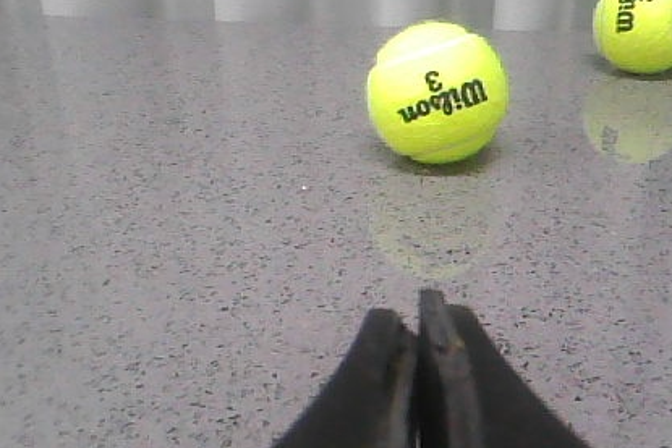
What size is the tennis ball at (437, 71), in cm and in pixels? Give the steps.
Actual span ~ 6.7 cm
Edge pixels: (437, 21), (437, 162)
Span in pixels = 162 - 21 = 141 px
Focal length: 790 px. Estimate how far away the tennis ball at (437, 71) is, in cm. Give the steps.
Depth = focal length * actual span / span in pixels = 790 * 6.7 / 141 = 37.5 cm
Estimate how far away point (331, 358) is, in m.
0.252
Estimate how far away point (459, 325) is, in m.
0.112
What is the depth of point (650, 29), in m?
0.501
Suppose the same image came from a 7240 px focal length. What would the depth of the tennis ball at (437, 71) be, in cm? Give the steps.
Depth = focal length * actual span / span in pixels = 7240 * 6.7 / 141 = 344.0 cm
